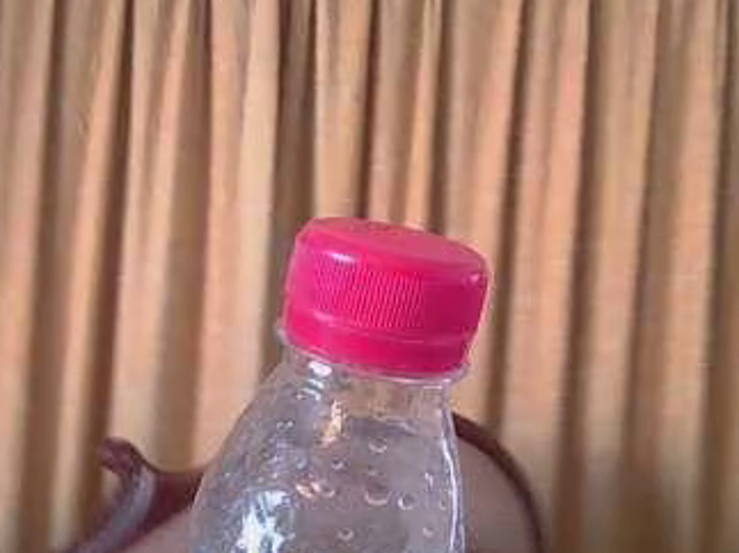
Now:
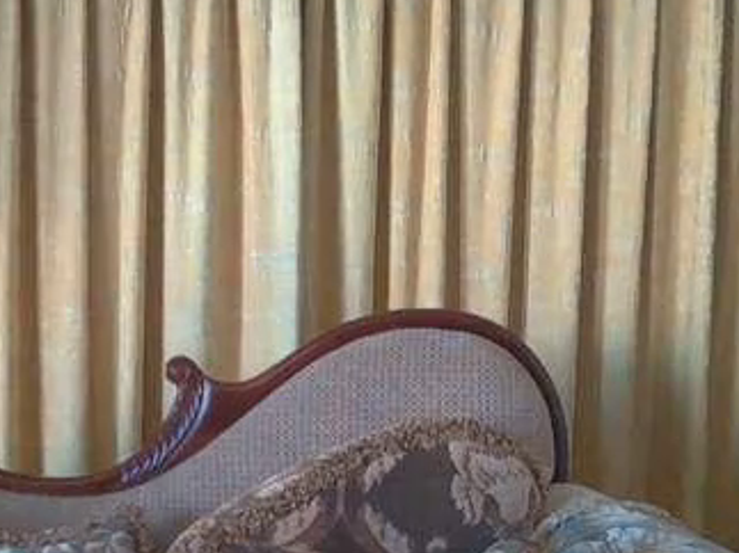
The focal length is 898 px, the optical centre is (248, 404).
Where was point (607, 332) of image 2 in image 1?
[591, 434]
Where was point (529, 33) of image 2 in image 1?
[518, 113]
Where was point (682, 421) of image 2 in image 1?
[671, 535]
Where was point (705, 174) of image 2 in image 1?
[700, 272]
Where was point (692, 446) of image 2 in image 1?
out of view
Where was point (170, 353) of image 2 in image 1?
[114, 433]
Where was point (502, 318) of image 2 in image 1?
[479, 414]
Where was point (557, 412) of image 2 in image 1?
[537, 521]
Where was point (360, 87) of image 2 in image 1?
[337, 159]
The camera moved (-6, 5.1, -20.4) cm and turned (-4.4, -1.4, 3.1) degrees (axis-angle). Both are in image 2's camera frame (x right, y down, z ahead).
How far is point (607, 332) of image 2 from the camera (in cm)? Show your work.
In image 1: (591, 434)
Lens distortion: small
Without the rotation = (591, 434) rotated by (4.4, 1.4, -3.1) degrees = (616, 346)
Shift in y = 346 - 332 = 14 px
Pixels from centre = 346 - 404 = -58 px
Depth = (focal length * move down - pixels from centre * move ahead) / shift = (898 * 5.1 - (-58) * (-20.4)) / 14 = (4579.8 - 1183.2) / 14 = 3396.6 / 14 = 242.6 cm
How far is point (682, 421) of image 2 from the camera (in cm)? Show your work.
In image 1: (671, 535)
Lens distortion: small
Without the rotation = (671, 535) rotated by (4.4, 1.4, -3.1) degrees = (700, 443)
Shift in y = 443 - 421 = 22 px
Pixels from centre = 443 - 404 = 39 px
Depth = (focal length * move down - pixels from centre * move ahead) / shift = (898 * 5.1 - 39 * (-20.4)) / 22 = (4579.8 - (-795.6)) / 22 = 5375.4 / 22 = 244.3 cm
